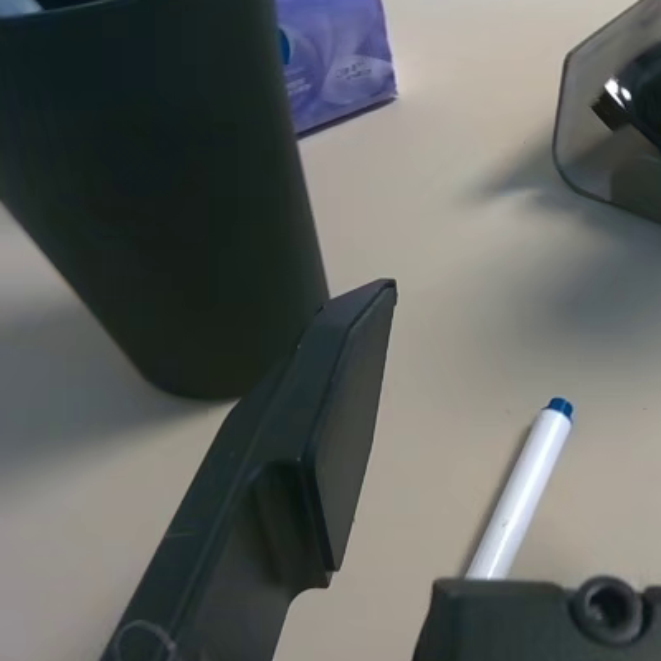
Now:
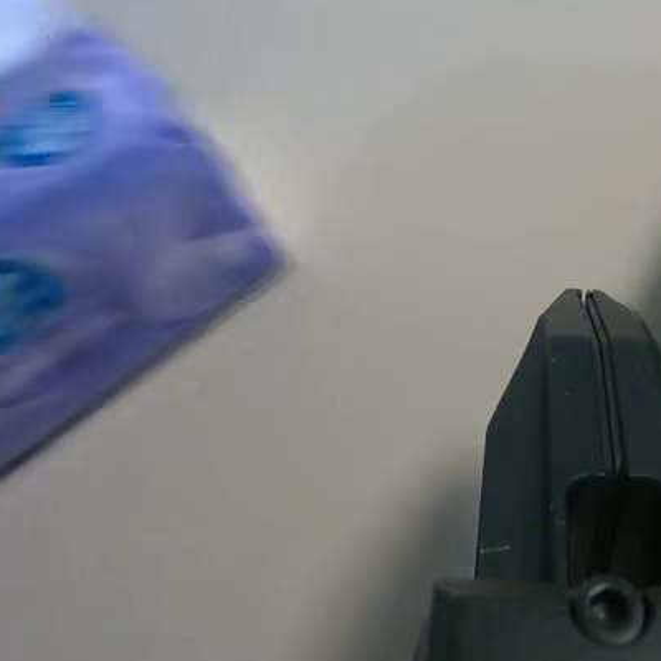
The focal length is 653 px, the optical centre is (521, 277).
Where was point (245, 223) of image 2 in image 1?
[384, 56]
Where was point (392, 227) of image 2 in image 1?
[465, 86]
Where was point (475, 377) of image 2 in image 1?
[512, 152]
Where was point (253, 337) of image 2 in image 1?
[376, 126]
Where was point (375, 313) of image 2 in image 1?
[453, 122]
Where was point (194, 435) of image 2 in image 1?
[340, 163]
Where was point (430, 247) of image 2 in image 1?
[488, 97]
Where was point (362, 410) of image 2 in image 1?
[444, 160]
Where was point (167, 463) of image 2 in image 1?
[324, 173]
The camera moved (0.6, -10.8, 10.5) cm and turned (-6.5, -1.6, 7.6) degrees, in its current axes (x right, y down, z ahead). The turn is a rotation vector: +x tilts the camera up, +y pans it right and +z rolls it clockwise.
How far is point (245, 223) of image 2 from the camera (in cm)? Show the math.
Match in image 1: (384, 56)
Lens distortion: small
Corrected for the turn = (384, 56) rotated by (6.5, 1.6, -7.6) degrees = (363, -8)
Parallax in y = -8 - 223 = -231 px
Pixels from centre = -8 - 277 = -285 px
Depth = (focal length * move down - pixels from centre * move ahead) / parallax = (653 * (-10.8) - (-285) * 10.5) / (-231) = (-7052.4 - (-2992.5)) / (-231) = -4059.9 / (-231) = 17.6 cm
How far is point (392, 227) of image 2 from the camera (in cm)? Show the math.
Match in image 1: (465, 86)
Lens distortion: small
Corrected for the turn = (465, 86) rotated by (6.5, 1.6, -7.6) degrees = (451, 12)
Parallax in y = 12 - 227 = -215 px
Pixels from centre = 12 - 277 = -265 px
Depth = (focal length * move down - pixels from centre * move ahead) / parallax = (653 * (-10.8) - (-265) * 10.5) / (-215) = (-7052.4 - (-2782.5)) / (-215) = -4269.9 / (-215) = 19.9 cm
